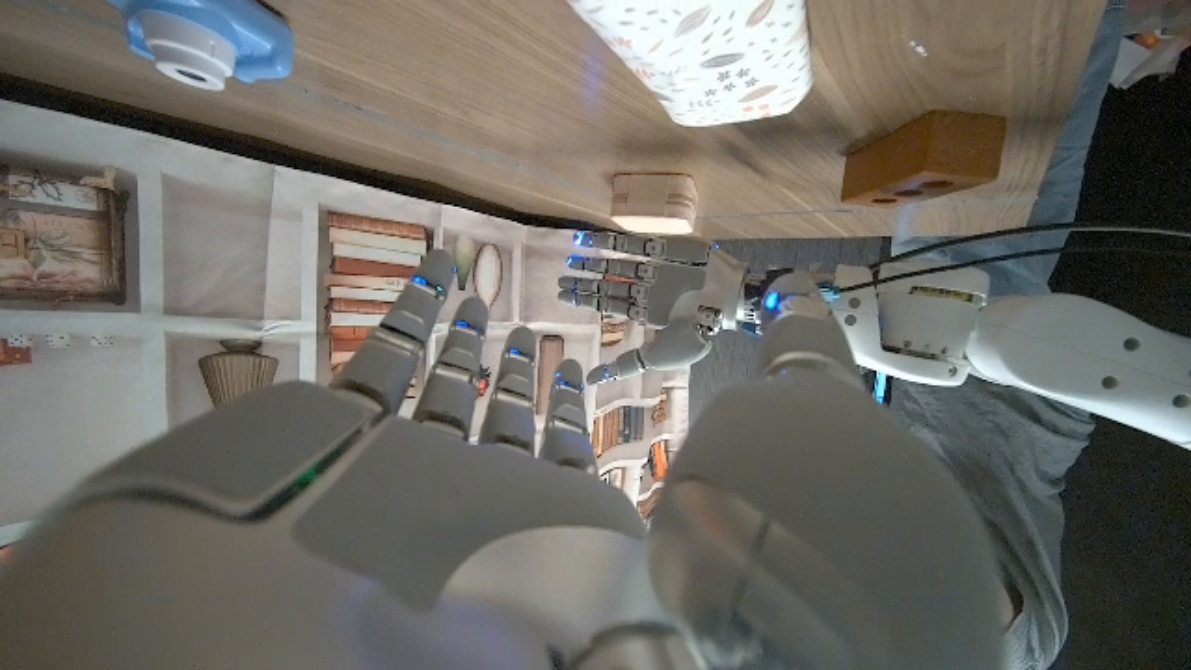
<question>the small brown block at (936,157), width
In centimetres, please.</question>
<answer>5.4</answer>
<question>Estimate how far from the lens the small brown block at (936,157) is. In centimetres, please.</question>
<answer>28.4</answer>
